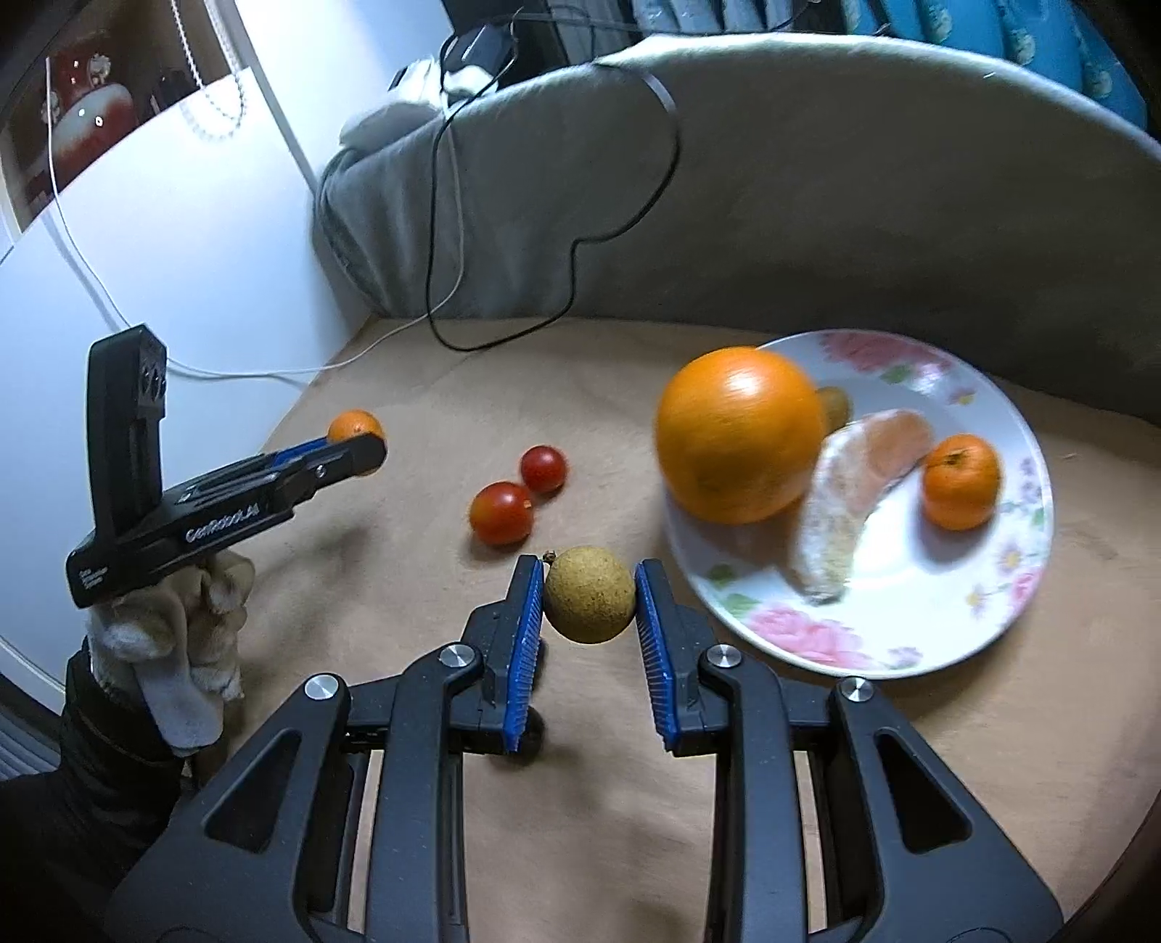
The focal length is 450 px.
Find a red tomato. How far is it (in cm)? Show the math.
Pixel: (501, 508)
Edges: (469, 513), (532, 513)
Apparent size = 532 - 469 = 63 px
Actual size: about 3.1 cm
Depth = focal length * actual size / apparent size = 450 * 3.1 / 63 = 22.1 cm
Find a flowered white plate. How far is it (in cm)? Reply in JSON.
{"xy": [929, 594], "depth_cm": 12.9}
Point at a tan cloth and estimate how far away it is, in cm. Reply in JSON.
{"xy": [590, 843], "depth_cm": 11.8}
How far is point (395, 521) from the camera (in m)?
0.26
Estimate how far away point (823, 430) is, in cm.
14.4
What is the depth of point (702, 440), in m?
0.14
